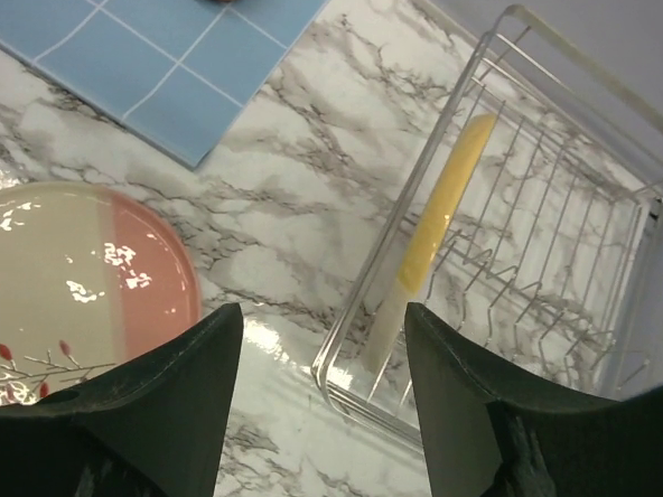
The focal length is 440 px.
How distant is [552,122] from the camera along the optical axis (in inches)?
21.45

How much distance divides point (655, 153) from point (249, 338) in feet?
1.78

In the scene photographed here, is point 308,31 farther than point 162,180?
Yes

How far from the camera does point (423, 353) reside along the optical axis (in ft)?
0.38

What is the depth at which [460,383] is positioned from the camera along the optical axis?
8.1 centimetres

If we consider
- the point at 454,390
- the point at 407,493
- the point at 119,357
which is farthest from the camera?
the point at 407,493

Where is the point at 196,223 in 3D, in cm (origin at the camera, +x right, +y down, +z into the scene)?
(-11.9, -2.2, 39.2)

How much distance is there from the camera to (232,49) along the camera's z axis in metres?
0.43

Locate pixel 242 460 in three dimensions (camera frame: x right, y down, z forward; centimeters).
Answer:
(-7.5, 17.7, 36.4)

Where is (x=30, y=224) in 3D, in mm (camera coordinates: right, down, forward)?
(-241, -19, 353)

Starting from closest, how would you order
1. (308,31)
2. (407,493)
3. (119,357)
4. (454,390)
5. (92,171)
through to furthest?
(454,390), (119,357), (92,171), (407,493), (308,31)

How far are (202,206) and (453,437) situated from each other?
34.8 cm

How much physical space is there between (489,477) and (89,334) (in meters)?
0.36

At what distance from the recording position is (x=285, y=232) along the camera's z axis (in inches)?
16.29

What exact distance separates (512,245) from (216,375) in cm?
43.9

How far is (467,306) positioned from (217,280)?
0.831 ft

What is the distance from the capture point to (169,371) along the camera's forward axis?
0.09 metres

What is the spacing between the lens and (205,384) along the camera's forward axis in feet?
0.36

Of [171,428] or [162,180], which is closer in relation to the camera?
[171,428]

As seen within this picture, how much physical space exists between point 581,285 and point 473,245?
152 mm

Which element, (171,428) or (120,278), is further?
(120,278)

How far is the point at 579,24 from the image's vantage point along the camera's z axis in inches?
18.23

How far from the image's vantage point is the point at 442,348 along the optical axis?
3.97 inches
